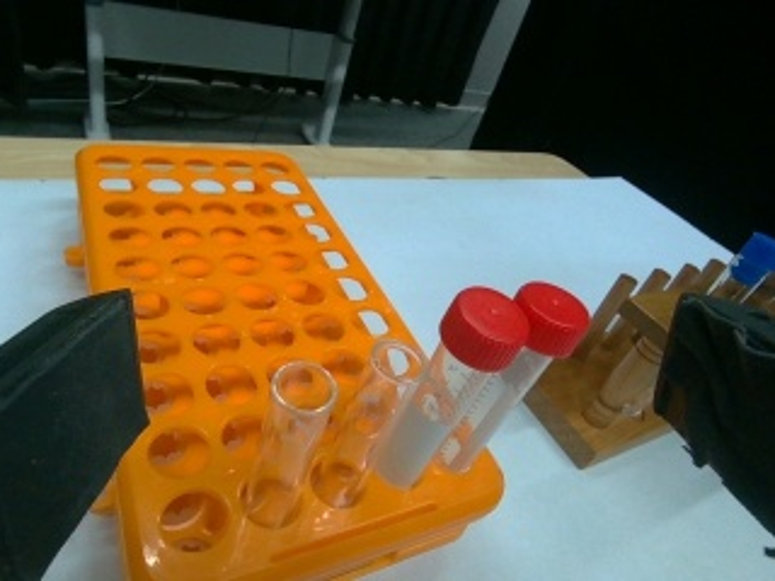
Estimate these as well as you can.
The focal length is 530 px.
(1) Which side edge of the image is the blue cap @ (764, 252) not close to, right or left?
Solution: left
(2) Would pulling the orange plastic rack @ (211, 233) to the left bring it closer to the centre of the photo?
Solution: no
